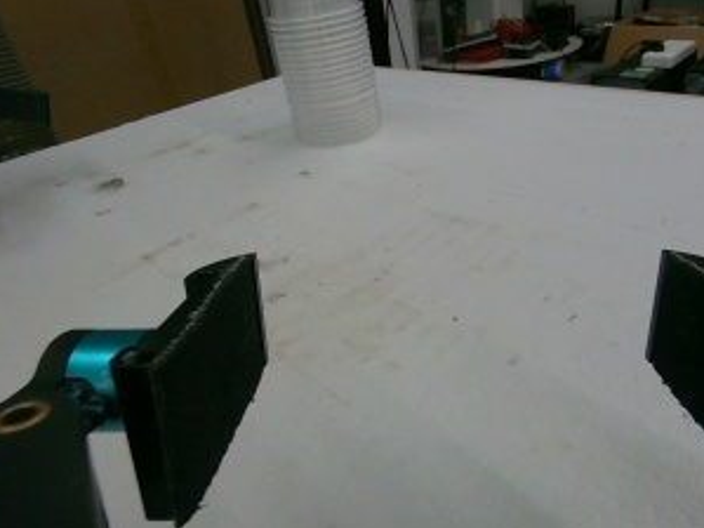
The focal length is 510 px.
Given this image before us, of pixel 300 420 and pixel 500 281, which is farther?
pixel 500 281

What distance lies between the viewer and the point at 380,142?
0.386m

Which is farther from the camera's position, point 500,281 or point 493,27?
point 493,27

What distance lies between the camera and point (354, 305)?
0.720 ft

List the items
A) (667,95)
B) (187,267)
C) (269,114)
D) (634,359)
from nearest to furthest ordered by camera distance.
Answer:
1. (634,359)
2. (187,267)
3. (667,95)
4. (269,114)

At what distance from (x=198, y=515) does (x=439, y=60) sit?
2870mm

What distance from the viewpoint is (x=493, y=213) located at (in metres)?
0.264

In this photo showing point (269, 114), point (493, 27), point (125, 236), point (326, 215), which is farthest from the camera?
point (493, 27)

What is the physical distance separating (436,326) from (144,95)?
1875 mm

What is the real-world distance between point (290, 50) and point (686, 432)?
0.331 metres

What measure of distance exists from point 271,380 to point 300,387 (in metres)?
0.012

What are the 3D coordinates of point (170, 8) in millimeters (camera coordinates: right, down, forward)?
(-603, -858, 1766)

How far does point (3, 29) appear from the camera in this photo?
5.241 ft

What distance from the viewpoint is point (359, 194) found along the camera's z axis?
1.025 ft

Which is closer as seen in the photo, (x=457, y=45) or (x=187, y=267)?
(x=187, y=267)

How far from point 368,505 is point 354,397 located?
0.040 metres

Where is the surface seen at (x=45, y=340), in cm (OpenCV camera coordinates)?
(-13.5, 3.4, 24.0)

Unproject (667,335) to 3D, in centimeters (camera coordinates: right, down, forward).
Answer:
(5.9, 1.4, 9.1)

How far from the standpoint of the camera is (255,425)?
173 millimetres

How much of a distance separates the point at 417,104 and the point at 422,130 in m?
0.072

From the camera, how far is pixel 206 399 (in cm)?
7.9

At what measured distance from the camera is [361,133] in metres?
0.394

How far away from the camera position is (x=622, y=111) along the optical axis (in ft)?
1.172
